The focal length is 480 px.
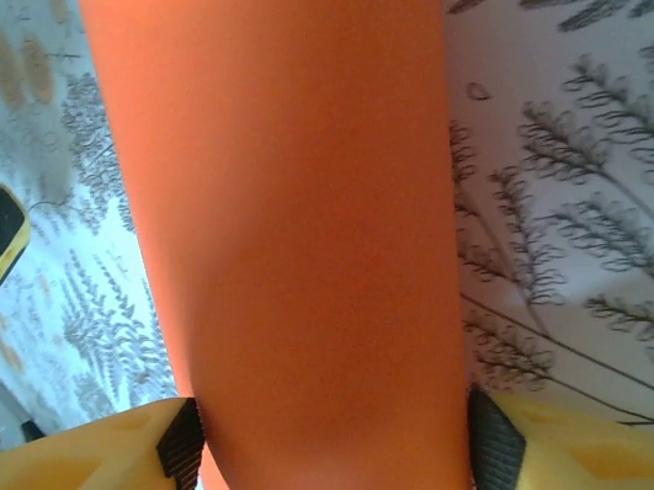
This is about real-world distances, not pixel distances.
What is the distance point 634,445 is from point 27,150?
27.3 cm

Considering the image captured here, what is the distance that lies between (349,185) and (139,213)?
0.040 meters

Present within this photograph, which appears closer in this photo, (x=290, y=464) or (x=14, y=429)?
(x=290, y=464)

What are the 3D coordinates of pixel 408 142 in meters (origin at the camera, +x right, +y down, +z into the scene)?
(0.013, -0.016, 0.074)

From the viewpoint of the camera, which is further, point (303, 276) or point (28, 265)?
point (28, 265)

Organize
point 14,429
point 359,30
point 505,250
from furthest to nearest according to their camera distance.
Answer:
point 14,429 → point 505,250 → point 359,30

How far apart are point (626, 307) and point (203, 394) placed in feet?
0.248

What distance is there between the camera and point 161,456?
78 millimetres

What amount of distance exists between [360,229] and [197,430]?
55 mm

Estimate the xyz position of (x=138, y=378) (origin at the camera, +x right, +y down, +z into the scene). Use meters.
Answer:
(-0.094, 0.067, 0.241)

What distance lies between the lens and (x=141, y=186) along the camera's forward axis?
0.083 m

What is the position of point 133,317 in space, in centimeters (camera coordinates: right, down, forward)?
(-8.8, 3.3, 21.9)

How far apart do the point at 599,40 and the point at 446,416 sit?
0.223ft

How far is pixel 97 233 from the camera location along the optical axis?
0.707 feet

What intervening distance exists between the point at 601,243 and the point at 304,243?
1.92 inches

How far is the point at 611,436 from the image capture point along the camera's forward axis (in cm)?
7.2

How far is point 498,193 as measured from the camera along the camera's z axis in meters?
0.087

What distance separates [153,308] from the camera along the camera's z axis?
0.664 ft

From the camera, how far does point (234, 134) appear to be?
7.0 centimetres

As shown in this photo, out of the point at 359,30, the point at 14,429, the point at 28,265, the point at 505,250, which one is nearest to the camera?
the point at 359,30

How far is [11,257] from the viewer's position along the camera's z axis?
0.197m

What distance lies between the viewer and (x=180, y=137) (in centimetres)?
7.3

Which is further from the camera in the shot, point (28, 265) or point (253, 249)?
point (28, 265)
